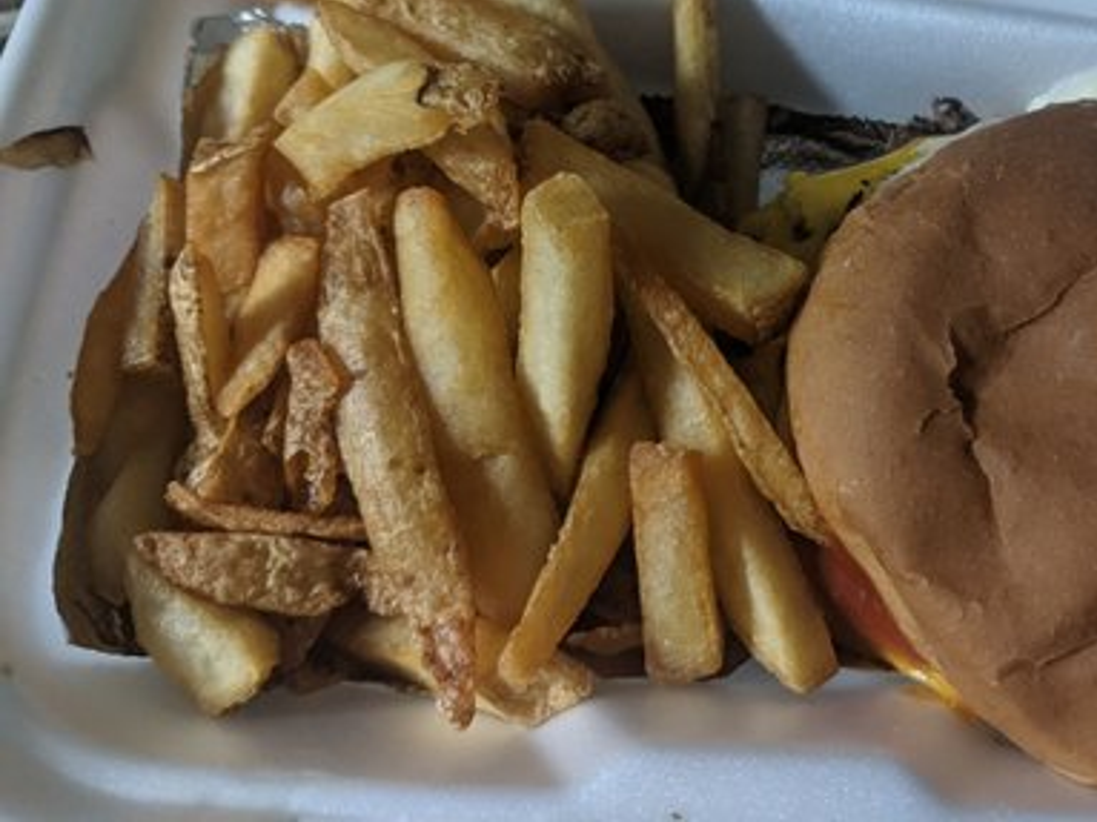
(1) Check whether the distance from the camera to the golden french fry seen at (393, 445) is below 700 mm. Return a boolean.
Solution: true
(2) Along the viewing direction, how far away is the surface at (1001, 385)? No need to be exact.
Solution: roughly 38 cm
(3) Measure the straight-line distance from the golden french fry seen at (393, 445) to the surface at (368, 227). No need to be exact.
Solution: roughly 4 cm
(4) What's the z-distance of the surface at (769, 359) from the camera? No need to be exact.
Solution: roughly 42 cm
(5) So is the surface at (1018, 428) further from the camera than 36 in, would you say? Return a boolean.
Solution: false
